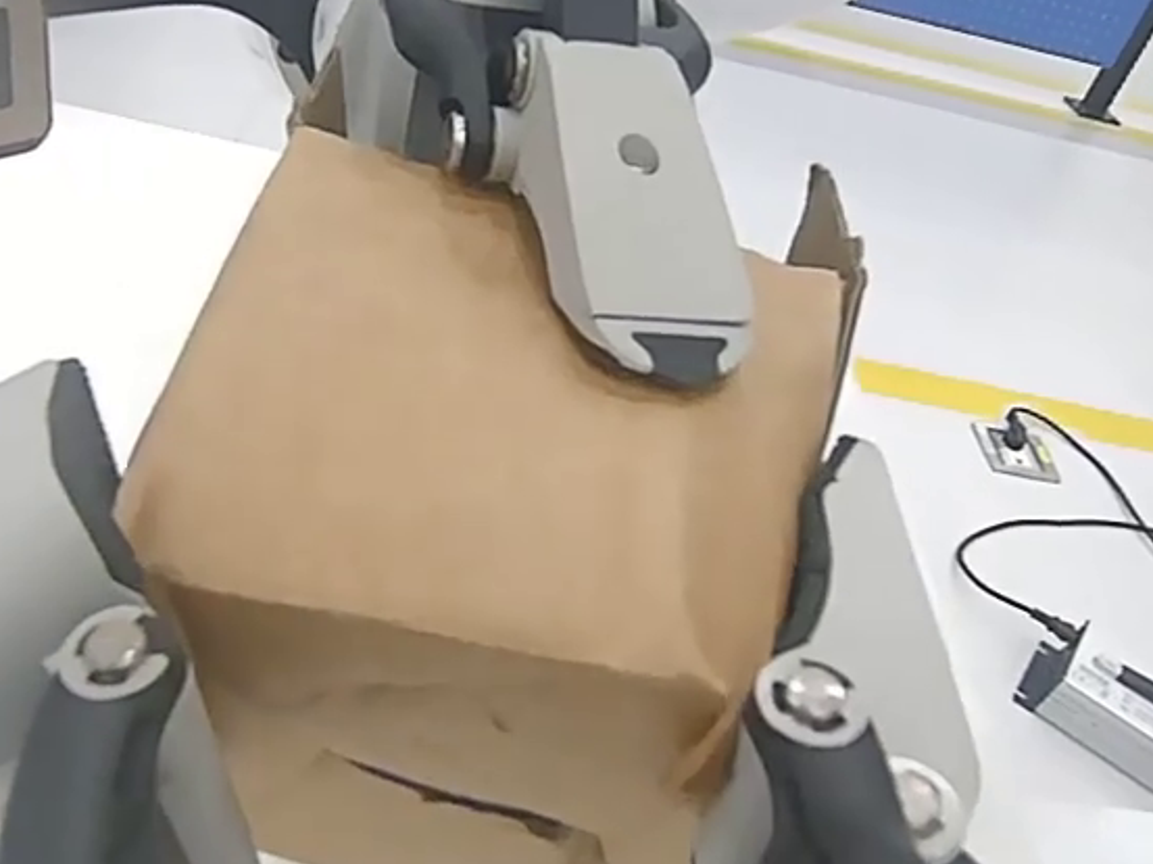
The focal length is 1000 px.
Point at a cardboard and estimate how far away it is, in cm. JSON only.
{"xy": [476, 583], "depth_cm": 9.9}
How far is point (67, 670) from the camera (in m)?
0.085
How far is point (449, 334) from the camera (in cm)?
11.5
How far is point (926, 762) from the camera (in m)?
0.088
